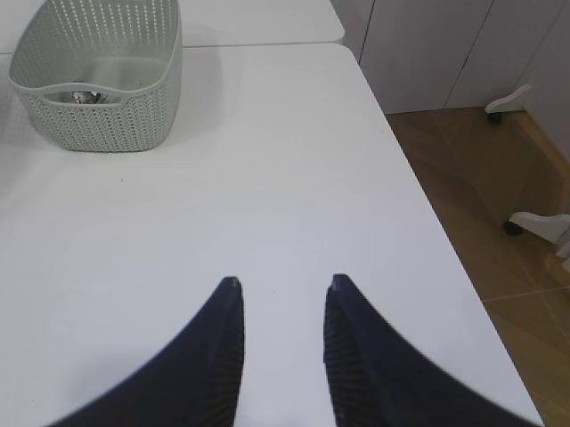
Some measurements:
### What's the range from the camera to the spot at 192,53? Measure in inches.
Roughly 24.3 inches from the viewpoint.

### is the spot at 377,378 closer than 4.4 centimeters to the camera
no

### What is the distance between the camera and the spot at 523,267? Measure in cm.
Approximately 129.0 centimeters.

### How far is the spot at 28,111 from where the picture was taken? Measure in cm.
Close to 43.4 centimeters.

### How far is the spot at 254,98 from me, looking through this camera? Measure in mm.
Depth: 564 millimeters.

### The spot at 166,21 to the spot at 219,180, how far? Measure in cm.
Around 23.8 centimeters.

